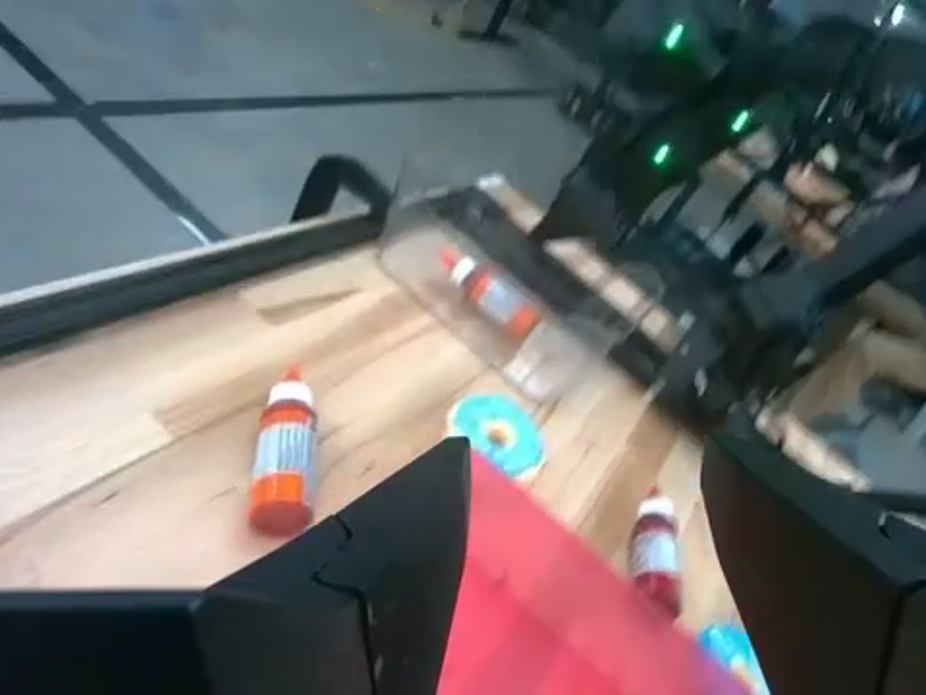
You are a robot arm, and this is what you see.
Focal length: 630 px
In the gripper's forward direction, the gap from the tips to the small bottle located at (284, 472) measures 0.217 metres.
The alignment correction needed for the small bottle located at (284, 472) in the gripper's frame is 0.157 metres left and 0.131 metres down.
